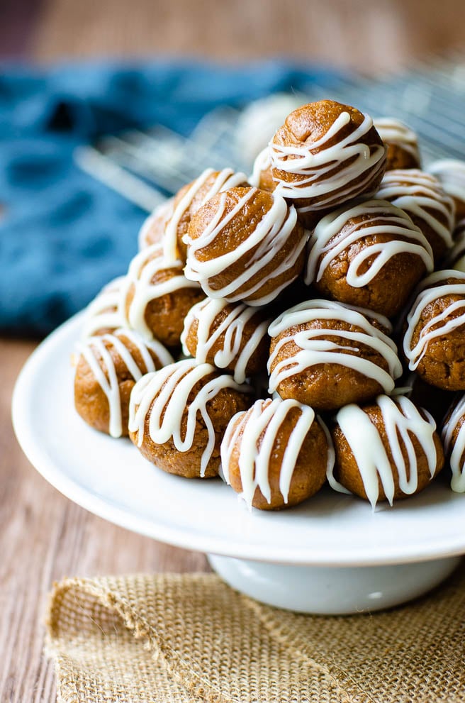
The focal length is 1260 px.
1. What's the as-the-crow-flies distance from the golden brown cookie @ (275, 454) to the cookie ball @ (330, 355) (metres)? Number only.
0.031
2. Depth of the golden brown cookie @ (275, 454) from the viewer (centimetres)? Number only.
34.3
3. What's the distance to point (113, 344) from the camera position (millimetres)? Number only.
387
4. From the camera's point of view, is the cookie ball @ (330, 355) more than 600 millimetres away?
no
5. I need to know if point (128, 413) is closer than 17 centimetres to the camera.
no
